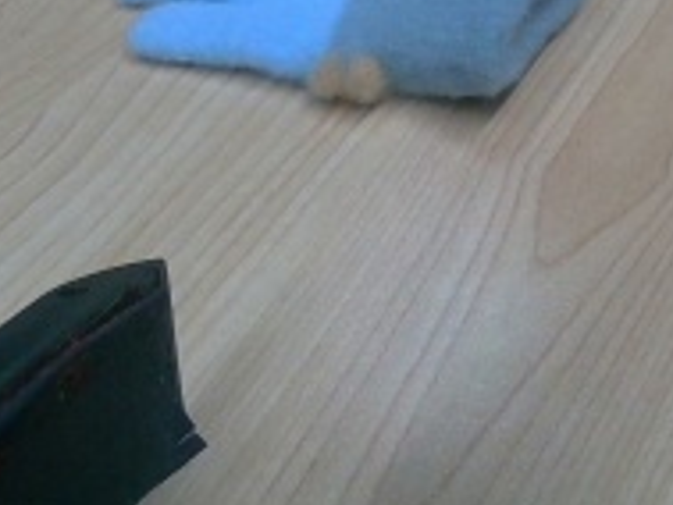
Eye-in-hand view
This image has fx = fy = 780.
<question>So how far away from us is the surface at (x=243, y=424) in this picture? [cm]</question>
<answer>13.4cm</answer>
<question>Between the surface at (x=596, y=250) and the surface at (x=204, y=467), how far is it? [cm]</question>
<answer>7.9cm</answer>
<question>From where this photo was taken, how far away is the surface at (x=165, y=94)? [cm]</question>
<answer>19.9cm</answer>
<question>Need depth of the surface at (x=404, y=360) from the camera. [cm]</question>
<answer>13.5cm</answer>
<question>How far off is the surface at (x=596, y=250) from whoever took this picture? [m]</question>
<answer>0.140m</answer>
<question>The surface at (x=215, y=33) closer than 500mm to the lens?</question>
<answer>Yes</answer>
